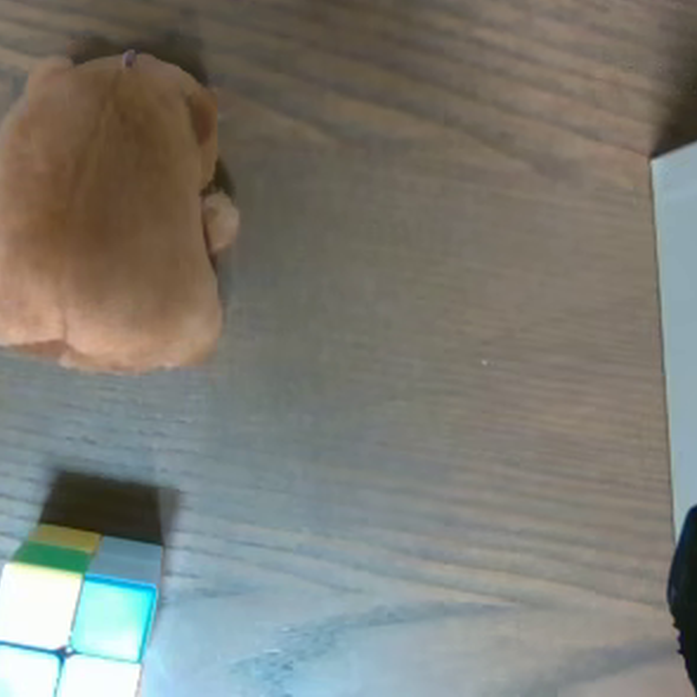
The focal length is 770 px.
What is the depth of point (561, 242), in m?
0.332
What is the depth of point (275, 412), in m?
0.312
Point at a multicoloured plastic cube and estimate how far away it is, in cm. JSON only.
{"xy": [74, 603], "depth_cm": 25.2}
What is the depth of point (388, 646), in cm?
31.1
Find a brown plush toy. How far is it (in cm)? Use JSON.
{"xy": [90, 284], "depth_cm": 22.8}
